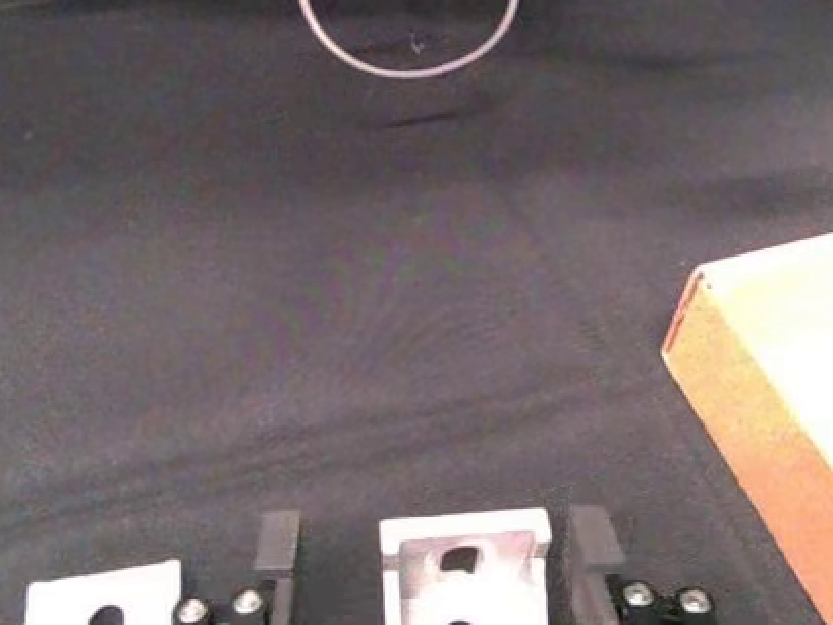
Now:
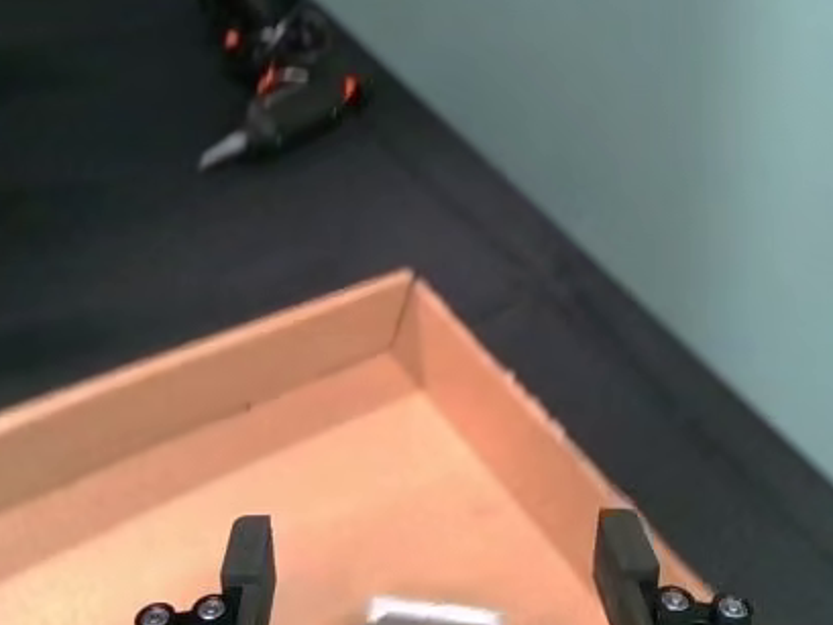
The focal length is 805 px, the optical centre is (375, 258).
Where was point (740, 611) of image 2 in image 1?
on the gripper
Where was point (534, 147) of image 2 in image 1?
out of view
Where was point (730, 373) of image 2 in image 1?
out of view
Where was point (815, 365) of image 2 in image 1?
out of view
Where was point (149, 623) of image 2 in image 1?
on the gripper
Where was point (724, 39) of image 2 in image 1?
out of view
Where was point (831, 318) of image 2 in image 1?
out of view
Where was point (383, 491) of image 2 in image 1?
out of view
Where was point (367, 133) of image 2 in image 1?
out of view
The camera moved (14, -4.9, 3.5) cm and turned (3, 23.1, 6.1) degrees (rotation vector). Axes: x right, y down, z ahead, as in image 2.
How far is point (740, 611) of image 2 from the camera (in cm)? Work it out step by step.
In image 1: it moves with the camera, so can't triangulate
Depth ≈ 13.1 cm
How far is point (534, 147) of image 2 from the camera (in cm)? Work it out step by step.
In image 1: out of view, so can't triangulate
Depth ≈ 80.2 cm
